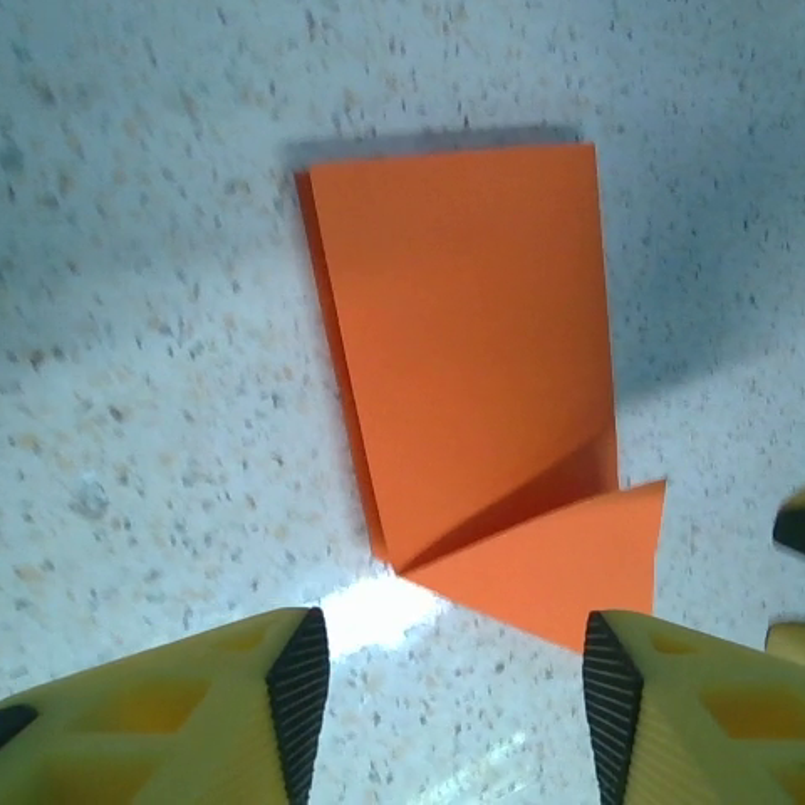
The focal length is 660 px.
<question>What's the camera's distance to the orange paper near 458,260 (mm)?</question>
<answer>183</answer>
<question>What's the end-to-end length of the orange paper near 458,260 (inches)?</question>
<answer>6.0</answer>
